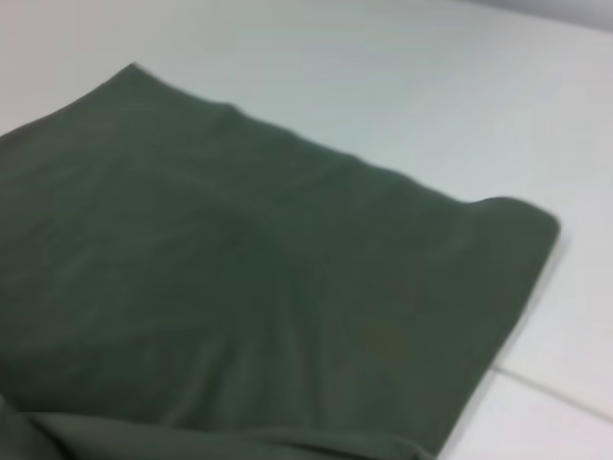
In camera coordinates, pixel <123, 309> has a depth of 39.6 cm.
How much farther pixel <390, 61> is than pixel <194, 186> from the camera: 17.8 cm.
As for pixel <48, 243> and pixel <422, 358>, the farther away is pixel <48, 243>.
Weighing pixel <205, 145> against pixel <235, 365> for camera distance, the nearer is pixel <235, 365>.
